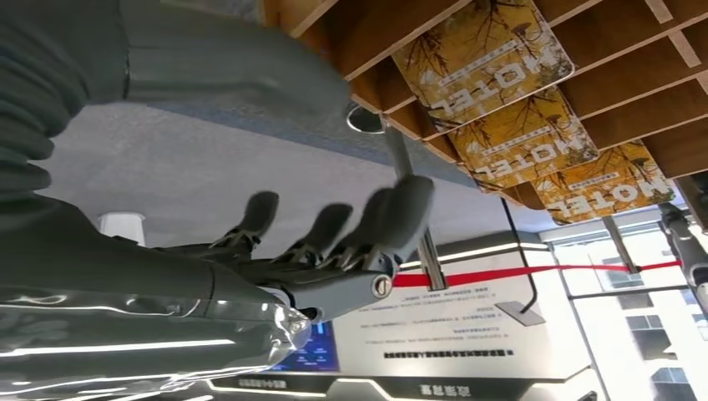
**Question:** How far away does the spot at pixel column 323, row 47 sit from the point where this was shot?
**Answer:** 165 mm

